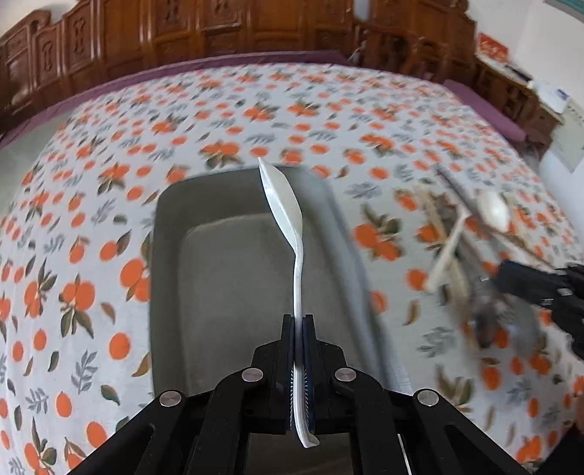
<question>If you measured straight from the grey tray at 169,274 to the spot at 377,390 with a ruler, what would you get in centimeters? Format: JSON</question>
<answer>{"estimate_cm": 15.5}</answer>
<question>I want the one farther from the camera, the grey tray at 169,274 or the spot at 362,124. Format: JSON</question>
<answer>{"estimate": "spot at 362,124"}</answer>
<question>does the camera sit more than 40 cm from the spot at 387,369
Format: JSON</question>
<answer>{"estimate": false}</answer>
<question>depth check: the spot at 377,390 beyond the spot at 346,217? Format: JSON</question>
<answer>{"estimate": false}</answer>
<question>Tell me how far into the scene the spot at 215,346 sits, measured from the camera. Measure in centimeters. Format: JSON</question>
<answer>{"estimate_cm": 16.3}</answer>
